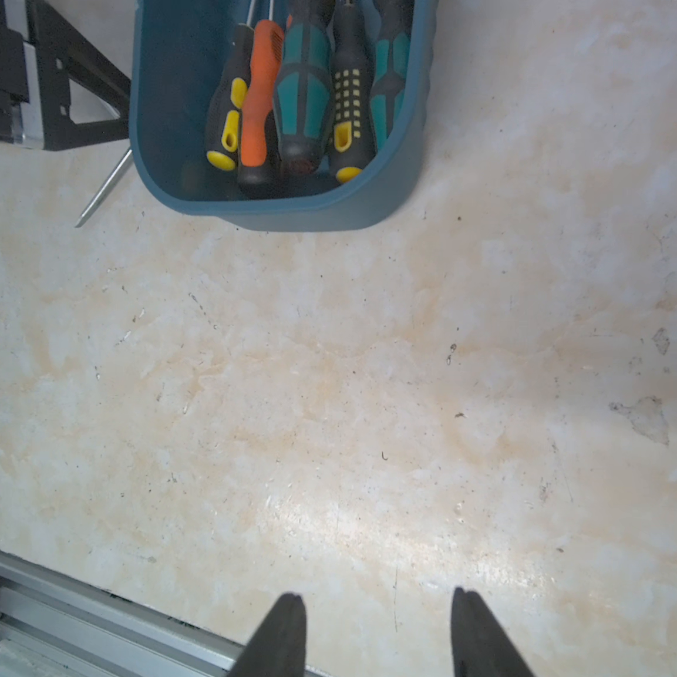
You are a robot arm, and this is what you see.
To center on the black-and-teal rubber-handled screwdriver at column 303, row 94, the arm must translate left.
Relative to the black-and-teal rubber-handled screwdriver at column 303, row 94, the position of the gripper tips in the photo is lower.
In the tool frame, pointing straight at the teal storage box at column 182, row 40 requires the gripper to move up.
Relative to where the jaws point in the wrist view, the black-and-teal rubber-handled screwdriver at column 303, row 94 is 116 millimeters up.
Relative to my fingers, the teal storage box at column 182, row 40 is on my left.
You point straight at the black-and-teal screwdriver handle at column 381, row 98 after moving 1 millimeter to the left and 116 millimeters up.
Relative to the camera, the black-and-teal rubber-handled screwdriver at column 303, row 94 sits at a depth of 195 millimeters.
